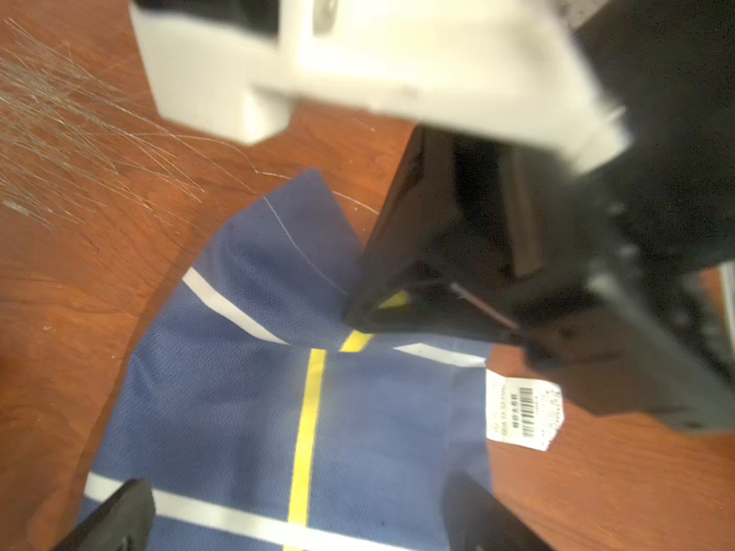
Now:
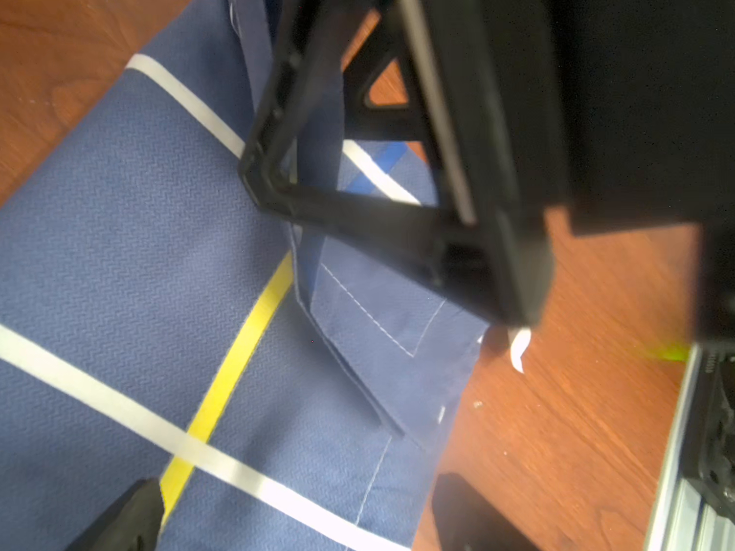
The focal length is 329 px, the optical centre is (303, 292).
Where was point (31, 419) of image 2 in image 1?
out of view
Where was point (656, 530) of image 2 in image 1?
out of view
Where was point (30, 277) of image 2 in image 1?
out of view
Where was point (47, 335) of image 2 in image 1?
out of view
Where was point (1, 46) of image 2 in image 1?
out of view
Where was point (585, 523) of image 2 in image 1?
out of view
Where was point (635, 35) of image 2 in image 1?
moved
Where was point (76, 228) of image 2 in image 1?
out of view
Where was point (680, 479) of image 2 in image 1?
out of view
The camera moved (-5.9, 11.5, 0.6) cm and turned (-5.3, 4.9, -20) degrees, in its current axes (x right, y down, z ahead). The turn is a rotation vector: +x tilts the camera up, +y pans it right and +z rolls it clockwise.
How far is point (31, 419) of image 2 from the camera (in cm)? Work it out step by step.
Same point in image 1: out of view, so can't triangulate
Depth by eye ≈ 11.7 cm
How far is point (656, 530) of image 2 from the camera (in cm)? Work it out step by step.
Same point in image 1: out of view, so can't triangulate
Depth by eye ≈ 21.5 cm
